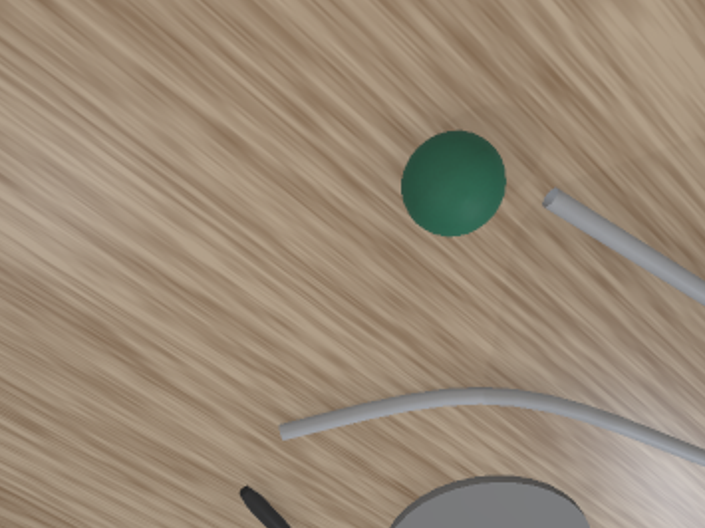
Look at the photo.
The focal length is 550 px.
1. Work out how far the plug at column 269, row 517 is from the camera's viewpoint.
8.2 inches
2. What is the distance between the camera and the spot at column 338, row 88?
6.2 inches
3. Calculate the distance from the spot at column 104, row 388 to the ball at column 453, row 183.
5.5 inches
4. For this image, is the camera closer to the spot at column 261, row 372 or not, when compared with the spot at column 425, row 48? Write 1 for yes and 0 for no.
0
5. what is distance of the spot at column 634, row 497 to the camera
8.6 inches
